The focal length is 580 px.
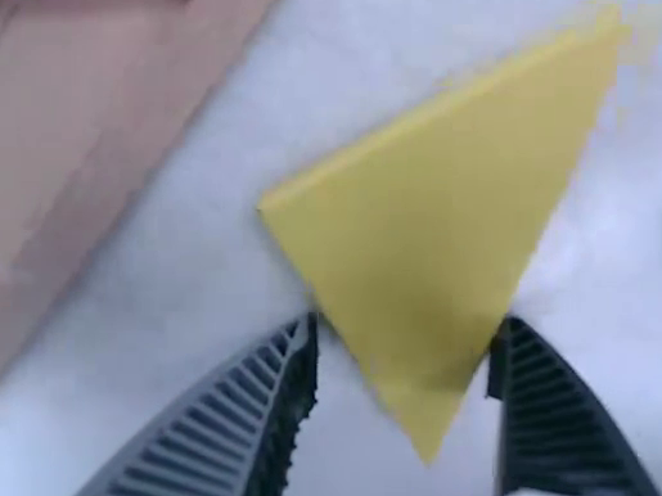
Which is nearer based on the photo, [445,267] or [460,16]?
[460,16]

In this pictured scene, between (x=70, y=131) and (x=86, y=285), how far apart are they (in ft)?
0.11

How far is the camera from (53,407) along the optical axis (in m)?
0.14

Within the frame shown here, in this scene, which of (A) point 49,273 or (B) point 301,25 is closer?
(B) point 301,25

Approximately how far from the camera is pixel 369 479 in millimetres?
138

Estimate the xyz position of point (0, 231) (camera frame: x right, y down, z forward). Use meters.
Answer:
(-0.063, -0.003, 0.113)

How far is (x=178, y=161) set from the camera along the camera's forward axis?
10.7 centimetres

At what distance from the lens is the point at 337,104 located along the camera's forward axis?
10.1cm

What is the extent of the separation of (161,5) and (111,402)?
87 mm

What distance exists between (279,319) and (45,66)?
6.3cm

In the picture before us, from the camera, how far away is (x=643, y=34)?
0.309 ft

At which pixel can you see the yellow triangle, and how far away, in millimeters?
(454,217), 111 millimeters

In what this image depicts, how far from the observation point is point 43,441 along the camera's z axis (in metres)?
0.14

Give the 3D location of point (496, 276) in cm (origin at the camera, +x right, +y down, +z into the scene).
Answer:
(3.4, 0.6, 11.7)

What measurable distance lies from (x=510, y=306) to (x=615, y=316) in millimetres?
22

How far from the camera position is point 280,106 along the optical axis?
4.01 inches

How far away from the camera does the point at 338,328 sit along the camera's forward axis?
0.404ft
